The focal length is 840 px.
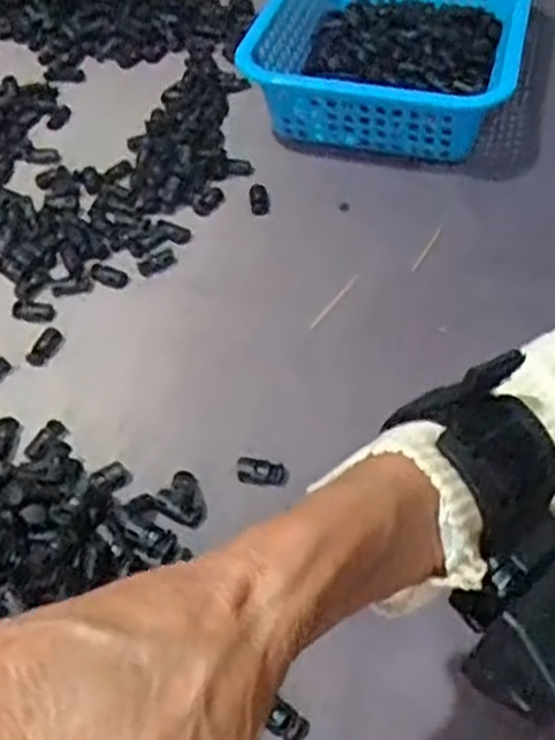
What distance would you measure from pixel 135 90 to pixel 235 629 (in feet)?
2.153

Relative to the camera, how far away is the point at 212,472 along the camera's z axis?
498mm

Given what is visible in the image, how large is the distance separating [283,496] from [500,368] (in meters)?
0.248

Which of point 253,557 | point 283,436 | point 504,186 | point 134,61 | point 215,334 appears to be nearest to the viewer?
point 253,557

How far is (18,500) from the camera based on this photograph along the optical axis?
0.465 meters

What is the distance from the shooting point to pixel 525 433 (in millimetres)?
265

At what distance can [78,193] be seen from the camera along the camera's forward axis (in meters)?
0.671

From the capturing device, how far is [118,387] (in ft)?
1.774

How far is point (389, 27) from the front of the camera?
73.7 centimetres

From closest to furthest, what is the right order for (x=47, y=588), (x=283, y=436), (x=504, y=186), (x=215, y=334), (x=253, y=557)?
1. (x=253, y=557)
2. (x=47, y=588)
3. (x=283, y=436)
4. (x=215, y=334)
5. (x=504, y=186)

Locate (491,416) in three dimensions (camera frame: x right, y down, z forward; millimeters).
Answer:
(67, 15, 262)

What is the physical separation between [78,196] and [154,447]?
0.257 metres

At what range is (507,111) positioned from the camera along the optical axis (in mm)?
635

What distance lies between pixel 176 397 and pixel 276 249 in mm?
159

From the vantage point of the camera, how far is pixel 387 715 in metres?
0.410

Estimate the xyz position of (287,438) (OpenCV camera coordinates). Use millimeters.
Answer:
(6, 42, 518)

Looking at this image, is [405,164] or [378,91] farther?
[405,164]

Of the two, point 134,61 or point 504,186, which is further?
point 134,61

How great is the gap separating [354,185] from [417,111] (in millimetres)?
79

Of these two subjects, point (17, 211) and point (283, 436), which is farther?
point (17, 211)

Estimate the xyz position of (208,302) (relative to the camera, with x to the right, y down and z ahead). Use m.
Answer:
(-0.049, -0.049, 0.605)

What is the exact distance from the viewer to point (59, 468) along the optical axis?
1.593ft

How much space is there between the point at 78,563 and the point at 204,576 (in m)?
0.247
